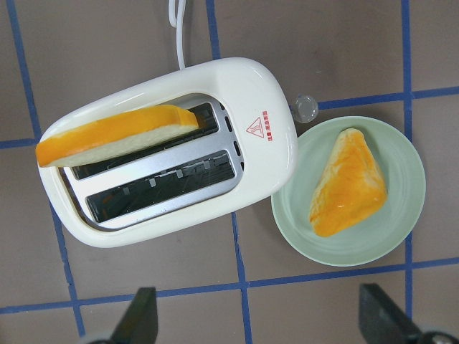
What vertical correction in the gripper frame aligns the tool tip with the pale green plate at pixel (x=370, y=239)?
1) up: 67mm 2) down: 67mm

2) down: 67mm

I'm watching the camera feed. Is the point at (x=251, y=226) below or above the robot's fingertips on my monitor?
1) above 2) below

1) above

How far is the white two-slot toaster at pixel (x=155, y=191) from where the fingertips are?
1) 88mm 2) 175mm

2) 175mm

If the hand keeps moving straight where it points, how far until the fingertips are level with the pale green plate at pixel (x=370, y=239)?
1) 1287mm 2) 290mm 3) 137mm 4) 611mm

2) 290mm

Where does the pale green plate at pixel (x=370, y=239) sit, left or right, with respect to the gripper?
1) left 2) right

2) right

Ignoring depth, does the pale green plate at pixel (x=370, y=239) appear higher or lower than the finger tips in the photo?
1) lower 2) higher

2) higher

